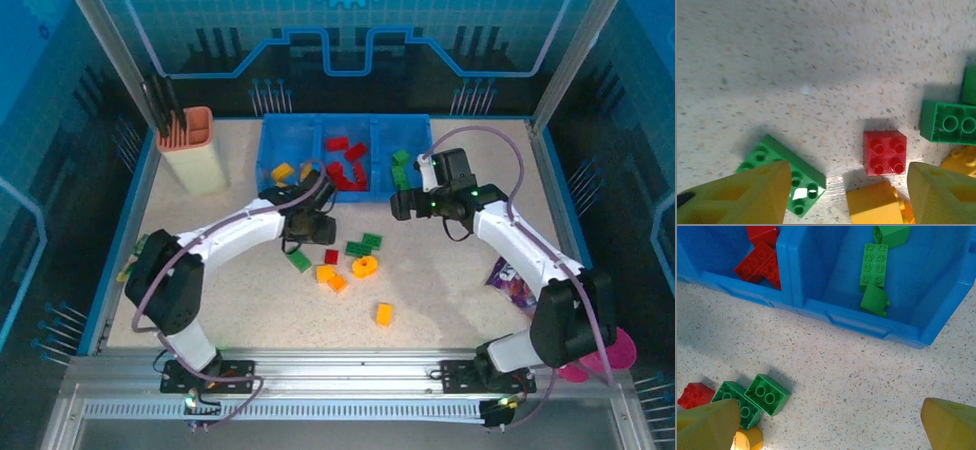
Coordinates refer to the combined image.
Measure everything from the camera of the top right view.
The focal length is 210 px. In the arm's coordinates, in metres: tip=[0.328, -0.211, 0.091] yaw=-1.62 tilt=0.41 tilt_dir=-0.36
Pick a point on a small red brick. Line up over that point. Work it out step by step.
Small red brick: at (885, 152)
Going straight down, the gripper lands at: (836, 129)
Offset right in the image ≈ 0.037 m
Offset up in the image ≈ -0.013 m
Image right, in the arm's axes = (cos(yaw), sin(yaw)) = (cos(-1.62), sin(-1.62)) = (-0.049, -0.999)
Image up, in the arm's axes = (-sin(yaw), cos(yaw)) = (0.999, -0.049)
Move = offset right × image right + offset up × image up = 0.037 × (-0.049, -0.999) + (-0.013) × (0.999, -0.049) = (-0.015, -0.036) m
New position = tip + move = (0.328, -0.211) + (-0.015, -0.036) = (0.313, -0.247) m
Length of the move = √((-0.015)² + (-0.036)²) = 0.039 m
Already lined up (within 0.02 m)? 0.039 ≥ 0.02, so no
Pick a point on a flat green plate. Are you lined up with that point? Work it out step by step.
Flat green plate: at (806, 174)
Going straight down, the gripper lands at: (836, 129)
Offset right in the image ≈ -0.025 m
Offset up in the image ≈ -0.030 m
Image right, in the arm's axes = (cos(yaw), sin(yaw)) = (cos(-1.62), sin(-1.62)) = (-0.049, -0.999)
Image up, in the arm's axes = (-sin(yaw), cos(yaw)) = (0.999, -0.049)
Move = offset right × image right + offset up × image up = -0.025 × (-0.049, -0.999) + (-0.030) × (0.999, -0.049) = (-0.029, 0.026) m
New position = tip + move = (0.328, -0.211) + (-0.029, 0.026) = (0.299, -0.185) m
Length of the move = √((-0.029)² + 0.026²) = 0.039 m
Lined up (within 0.02 m)? 0.039 ≥ 0.02, so no
